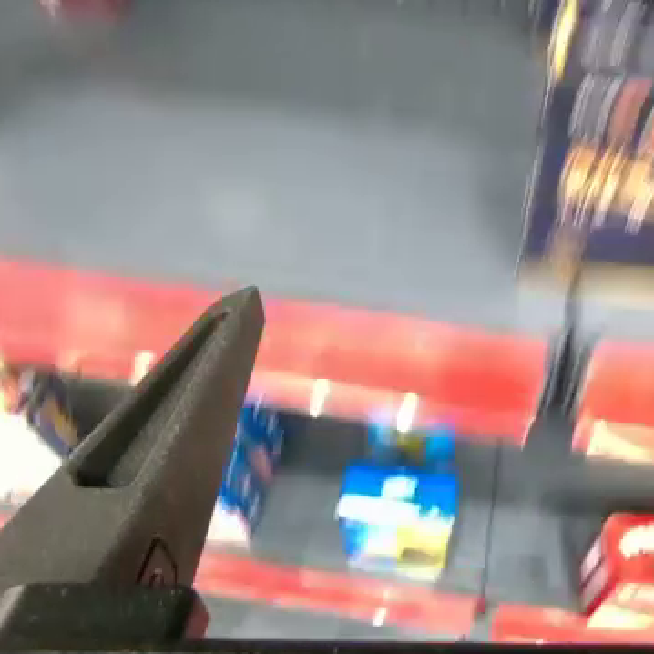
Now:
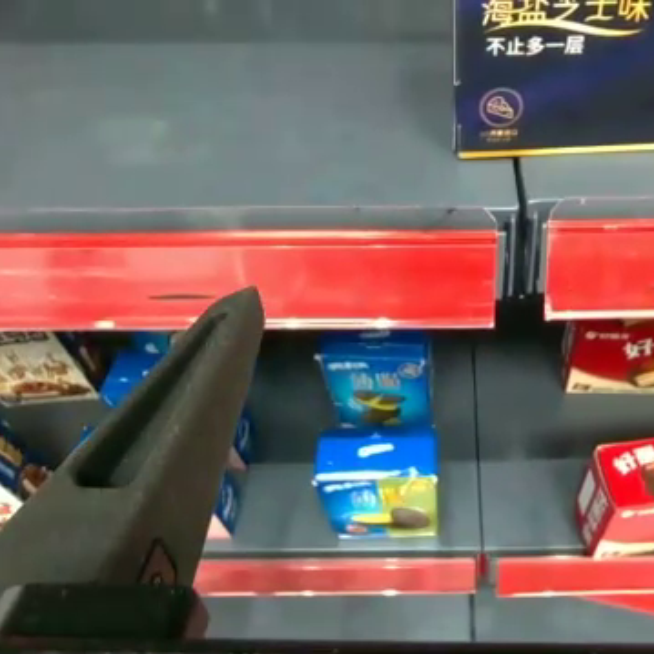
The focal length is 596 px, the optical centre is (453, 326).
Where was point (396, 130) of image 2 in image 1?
[468, 238]
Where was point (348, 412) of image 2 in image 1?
[378, 441]
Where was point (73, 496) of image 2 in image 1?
on the gripper
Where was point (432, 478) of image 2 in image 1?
[450, 518]
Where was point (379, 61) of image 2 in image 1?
[462, 160]
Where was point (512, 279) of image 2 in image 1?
[552, 396]
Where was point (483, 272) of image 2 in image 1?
[527, 388]
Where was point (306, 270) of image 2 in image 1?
[370, 360]
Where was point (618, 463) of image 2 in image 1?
[625, 542]
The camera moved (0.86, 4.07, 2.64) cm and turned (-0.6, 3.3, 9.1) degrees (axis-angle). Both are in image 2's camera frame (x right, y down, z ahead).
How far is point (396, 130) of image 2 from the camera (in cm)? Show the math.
Match in image 1: (468, 238)
Lens distortion: small
With the camera's turn undone = (468, 238) rotated by (0.6, -3.3, -9.1) degrees = (419, 233)
Shift in y = 233 - 130 = 103 px
Pixels from centre = 233 - 326 = -93 px
Depth = (focal length * move down - pixels from centre * move ahead) / shift = (596 * 4.07 - (-93) * 2.64) / 103 = (2425.72 - (-245.52)) / 103 = 2671.24 / 103 = 25.9 cm
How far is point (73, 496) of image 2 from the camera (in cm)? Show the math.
Match in image 1: it moves with the camera, so can't triangulate
Depth by eye ≈ 7.3 cm
